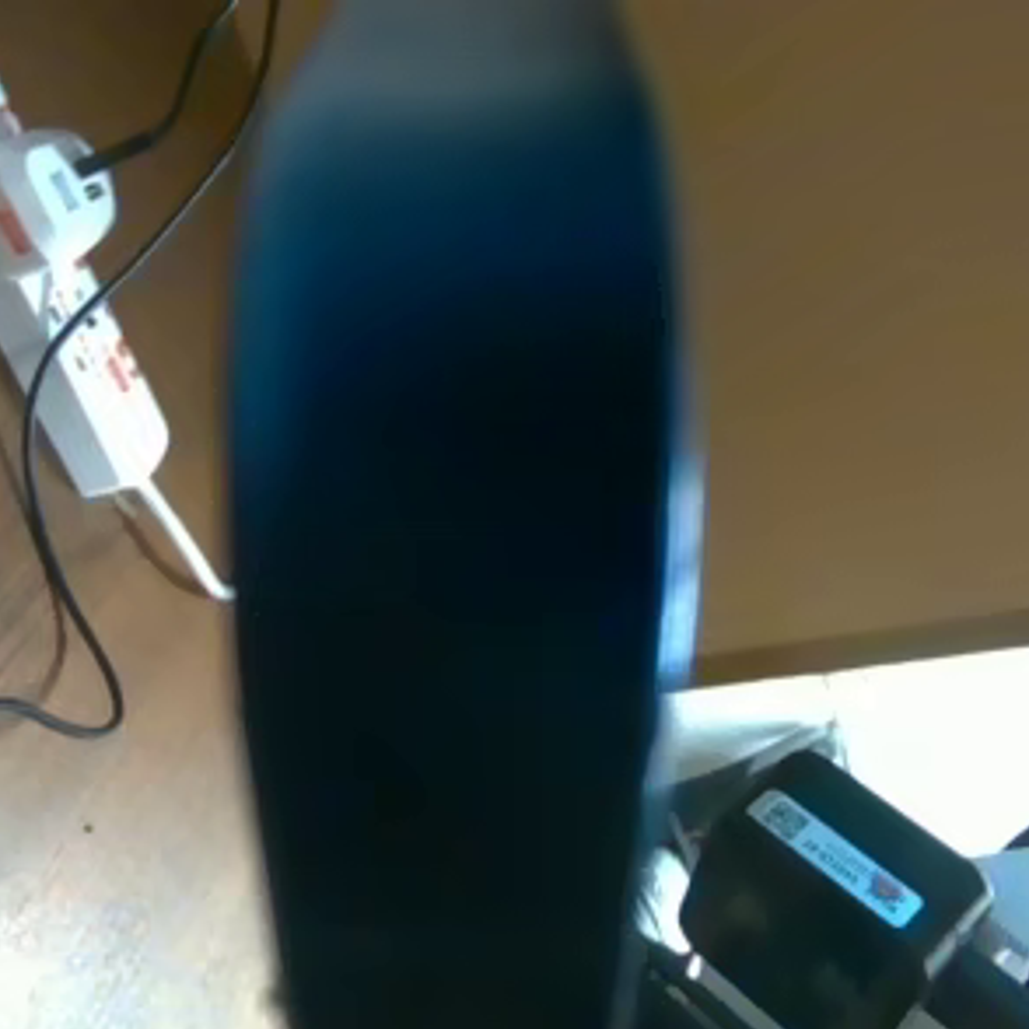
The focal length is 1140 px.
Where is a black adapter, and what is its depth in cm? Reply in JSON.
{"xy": [831, 908], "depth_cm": 18.9}
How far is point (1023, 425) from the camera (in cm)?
81.0
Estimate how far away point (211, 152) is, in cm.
71.0
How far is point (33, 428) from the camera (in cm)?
49.7
